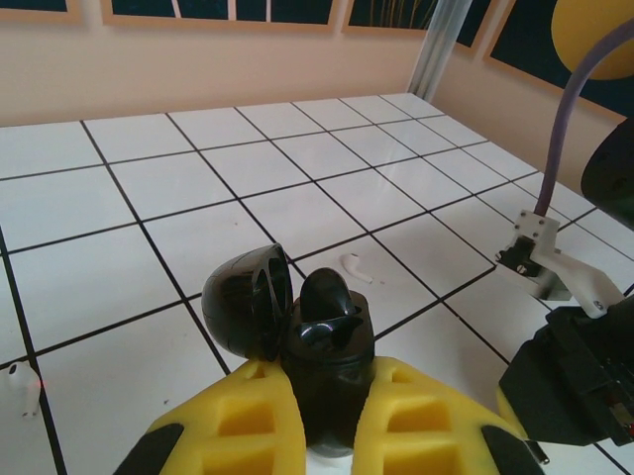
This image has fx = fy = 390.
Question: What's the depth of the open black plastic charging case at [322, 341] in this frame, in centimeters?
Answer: about 8.6 cm

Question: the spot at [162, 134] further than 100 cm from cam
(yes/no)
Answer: no

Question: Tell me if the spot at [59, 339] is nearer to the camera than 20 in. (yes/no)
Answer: yes

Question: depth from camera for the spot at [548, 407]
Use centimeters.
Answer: about 22.6 cm

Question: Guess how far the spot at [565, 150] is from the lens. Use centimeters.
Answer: about 64.8 cm

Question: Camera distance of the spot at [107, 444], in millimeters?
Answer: about 216 mm

